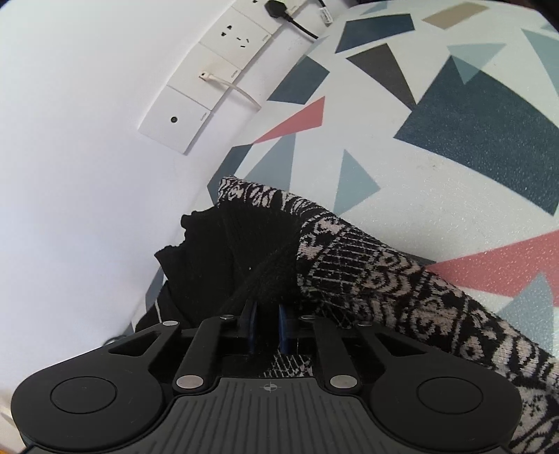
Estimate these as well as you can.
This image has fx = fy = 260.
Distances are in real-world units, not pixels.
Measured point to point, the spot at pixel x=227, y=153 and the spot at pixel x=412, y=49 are 33.9 centimeters apart.
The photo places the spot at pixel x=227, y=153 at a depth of 43.8 centimeters.
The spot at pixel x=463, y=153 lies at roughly 13.6 centimeters from the camera.
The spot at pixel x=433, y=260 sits 13.8 centimeters from the camera.
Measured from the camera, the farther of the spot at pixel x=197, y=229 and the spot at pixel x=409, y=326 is the spot at pixel x=197, y=229.
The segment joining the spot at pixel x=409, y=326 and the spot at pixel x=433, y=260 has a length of 6.1 centimeters.
